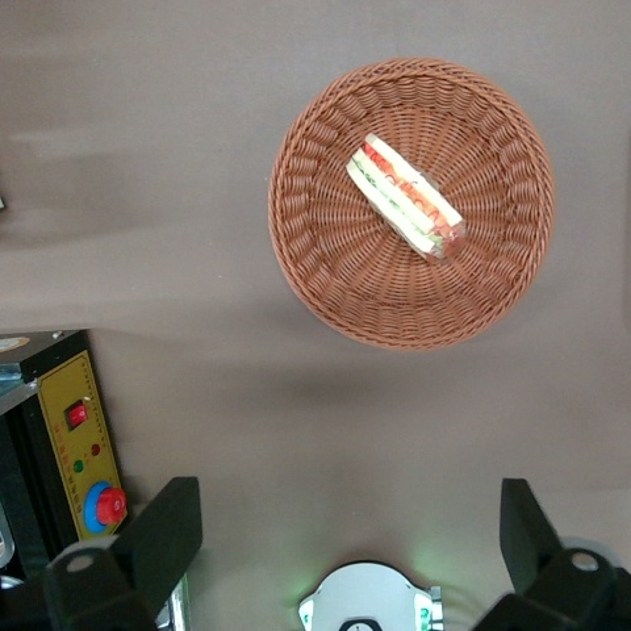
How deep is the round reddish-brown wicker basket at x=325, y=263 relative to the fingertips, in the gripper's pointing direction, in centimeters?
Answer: Around 42.5 cm
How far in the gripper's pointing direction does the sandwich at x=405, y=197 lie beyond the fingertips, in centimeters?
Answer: Around 33.6 cm
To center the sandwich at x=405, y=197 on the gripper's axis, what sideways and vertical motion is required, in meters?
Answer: Right 0.026 m, up 0.115 m
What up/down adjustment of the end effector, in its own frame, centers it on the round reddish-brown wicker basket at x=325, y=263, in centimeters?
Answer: Up 4.9 cm
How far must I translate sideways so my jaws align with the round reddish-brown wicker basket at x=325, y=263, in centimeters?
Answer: Left 6.1 cm
